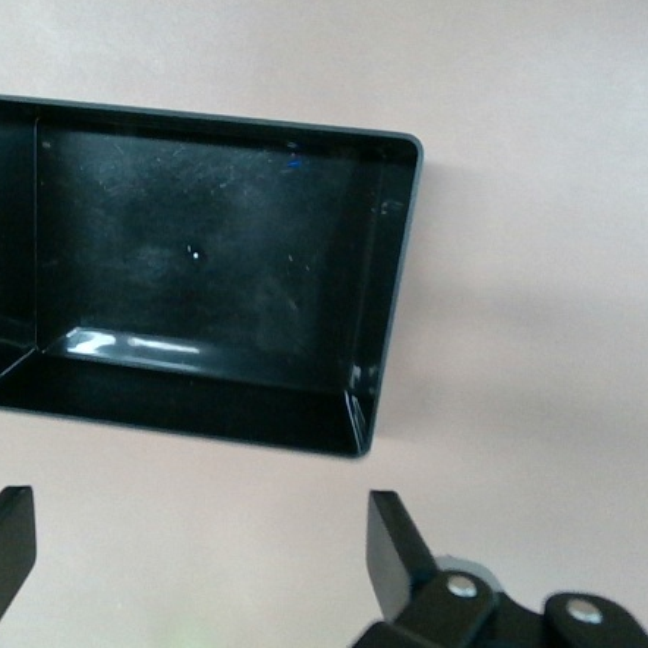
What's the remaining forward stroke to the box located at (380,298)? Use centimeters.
about 29.2 cm
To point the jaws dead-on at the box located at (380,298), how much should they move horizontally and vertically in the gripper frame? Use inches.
4.8 in right / 1.0 in up
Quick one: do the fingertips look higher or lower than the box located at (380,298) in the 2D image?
lower
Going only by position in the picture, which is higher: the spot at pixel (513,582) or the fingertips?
the fingertips
